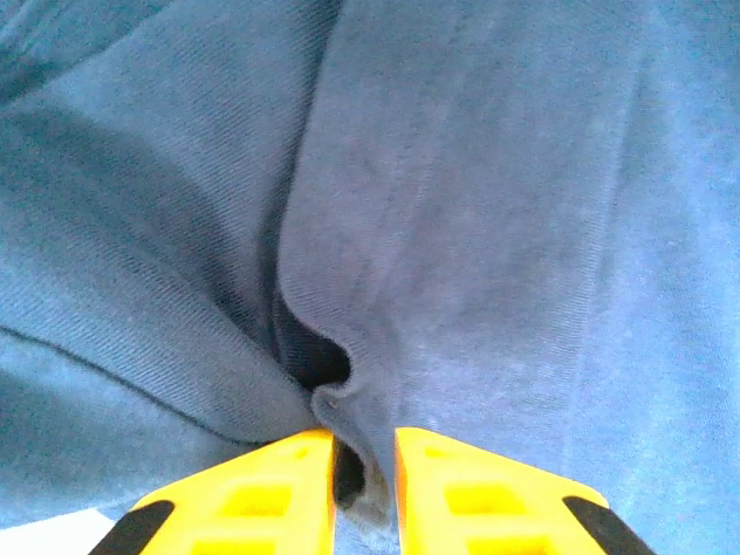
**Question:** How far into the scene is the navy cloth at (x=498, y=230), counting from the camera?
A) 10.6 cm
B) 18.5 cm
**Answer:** A

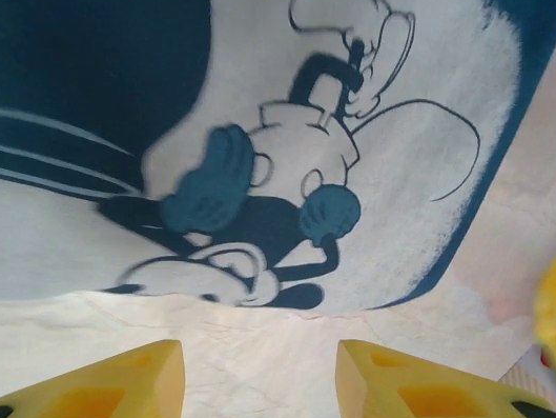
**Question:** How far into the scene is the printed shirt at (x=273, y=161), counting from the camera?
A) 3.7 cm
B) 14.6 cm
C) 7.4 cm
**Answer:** B

